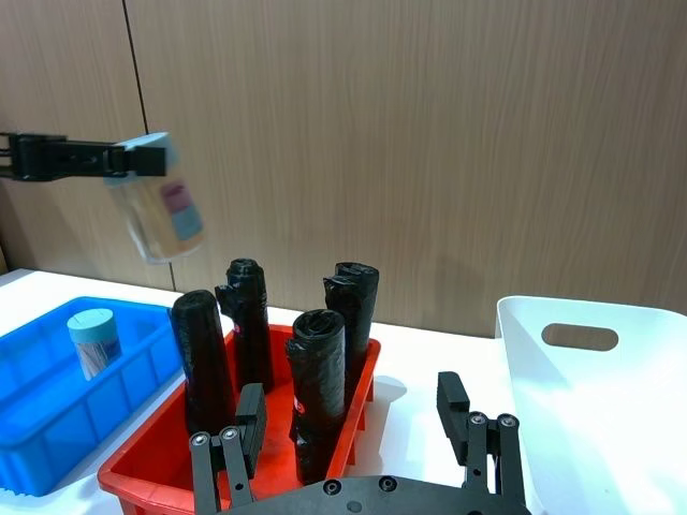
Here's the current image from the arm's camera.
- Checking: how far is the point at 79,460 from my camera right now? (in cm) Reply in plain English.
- The point at 79,460 appears at a camera distance of 40.7cm.
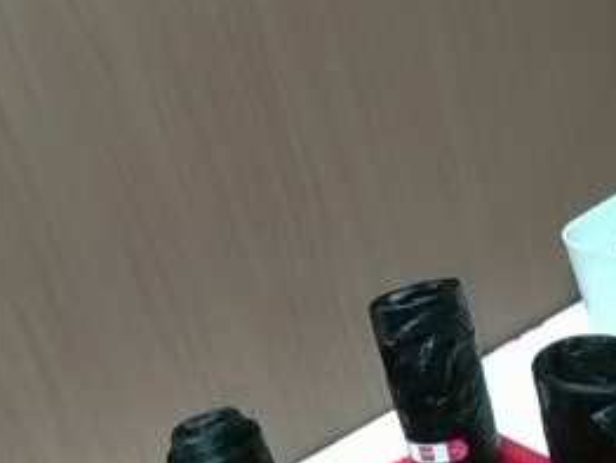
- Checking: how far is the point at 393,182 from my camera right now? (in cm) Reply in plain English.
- The point at 393,182 appears at a camera distance of 64.0cm.
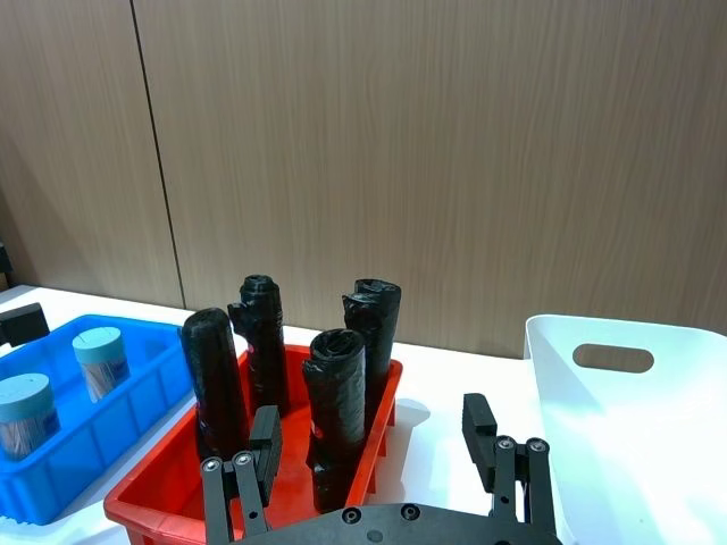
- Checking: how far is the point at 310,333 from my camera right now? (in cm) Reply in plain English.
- The point at 310,333 appears at a camera distance of 68.7cm.
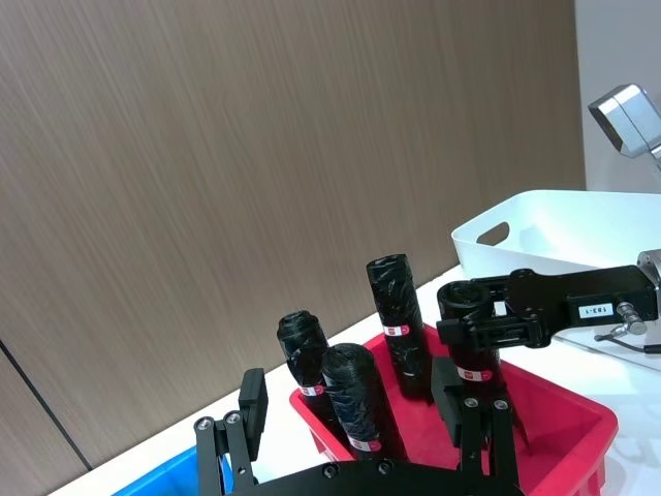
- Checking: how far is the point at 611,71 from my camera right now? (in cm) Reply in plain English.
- The point at 611,71 appears at a camera distance of 72.8cm.
